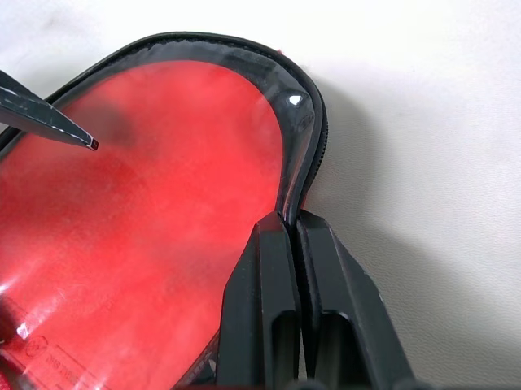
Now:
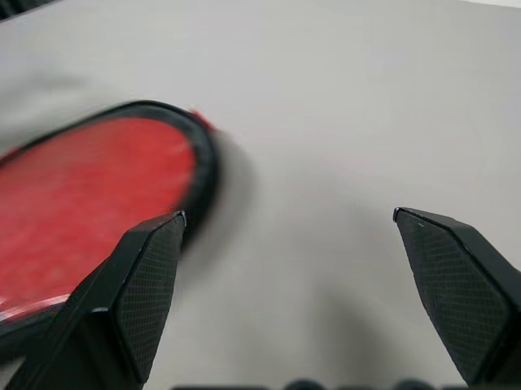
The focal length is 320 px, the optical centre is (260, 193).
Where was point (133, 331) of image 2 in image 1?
on the gripper
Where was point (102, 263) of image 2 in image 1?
on the gripper
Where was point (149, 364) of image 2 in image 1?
on the gripper
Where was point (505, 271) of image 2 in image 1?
on the gripper
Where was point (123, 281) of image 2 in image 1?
on the gripper
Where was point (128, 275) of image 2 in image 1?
on the gripper
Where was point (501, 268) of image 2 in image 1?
on the gripper
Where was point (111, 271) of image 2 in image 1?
on the gripper
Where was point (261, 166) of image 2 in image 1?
hidden
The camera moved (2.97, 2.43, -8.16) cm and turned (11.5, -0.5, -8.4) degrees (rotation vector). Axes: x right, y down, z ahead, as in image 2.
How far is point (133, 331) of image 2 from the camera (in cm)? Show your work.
Same point in image 1: it moves with the camera, so can't triangulate
Depth ≈ 6.5 cm
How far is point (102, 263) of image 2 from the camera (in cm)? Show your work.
Same point in image 1: it moves with the camera, so can't triangulate
Depth ≈ 7.1 cm
